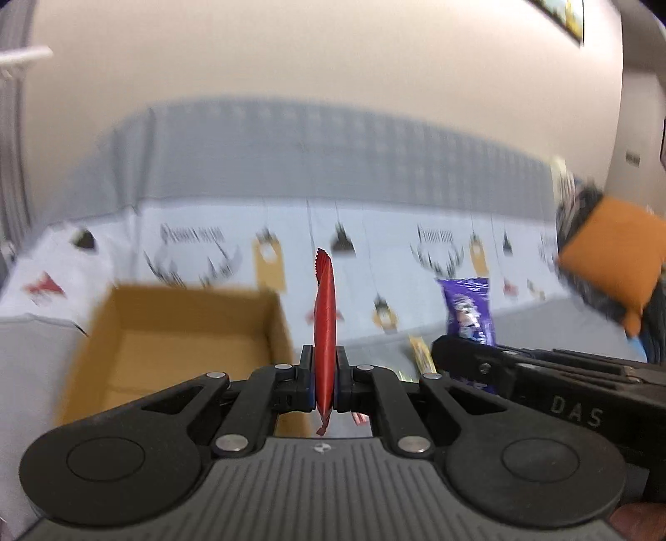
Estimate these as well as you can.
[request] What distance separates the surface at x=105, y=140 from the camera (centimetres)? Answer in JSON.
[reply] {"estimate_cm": 53.0}
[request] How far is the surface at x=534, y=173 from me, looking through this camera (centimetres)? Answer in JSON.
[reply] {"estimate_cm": 95.2}
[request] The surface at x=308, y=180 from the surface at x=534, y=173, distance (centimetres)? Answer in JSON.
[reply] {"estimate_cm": 90.0}
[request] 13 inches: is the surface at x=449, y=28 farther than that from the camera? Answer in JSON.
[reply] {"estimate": true}
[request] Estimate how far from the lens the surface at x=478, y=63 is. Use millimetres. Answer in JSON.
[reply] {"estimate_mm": 806}
